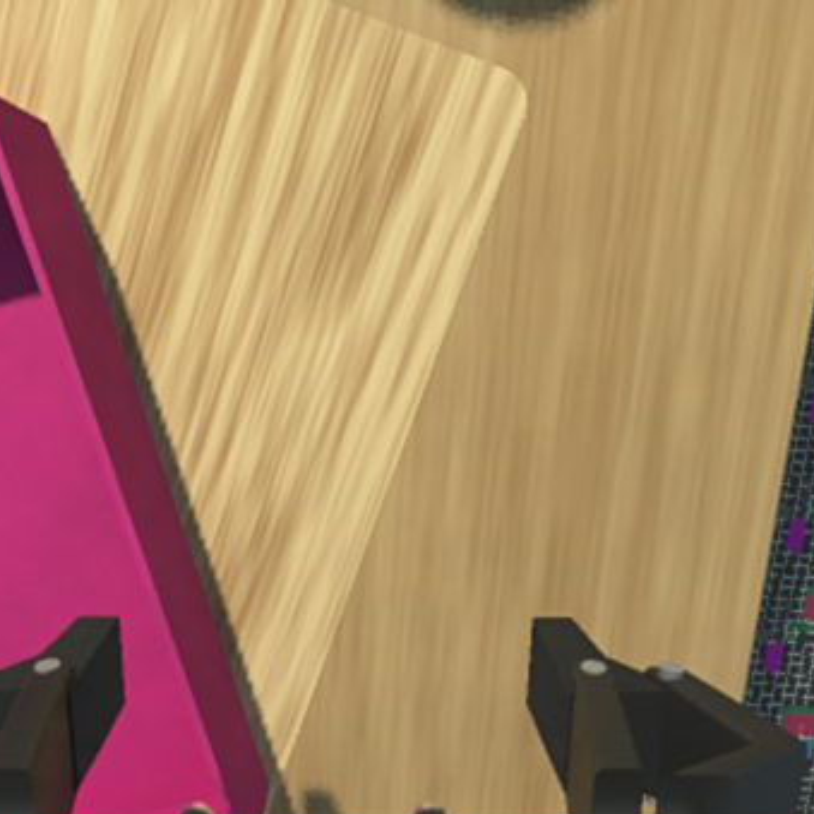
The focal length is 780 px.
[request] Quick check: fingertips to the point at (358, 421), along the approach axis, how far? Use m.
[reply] roughly 0.093 m
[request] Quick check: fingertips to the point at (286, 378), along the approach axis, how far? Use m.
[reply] roughly 0.094 m
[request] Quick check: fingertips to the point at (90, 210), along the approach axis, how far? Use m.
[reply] roughly 0.096 m
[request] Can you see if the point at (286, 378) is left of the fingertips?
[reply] yes
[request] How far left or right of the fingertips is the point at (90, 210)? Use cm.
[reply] 7.6 cm to the left
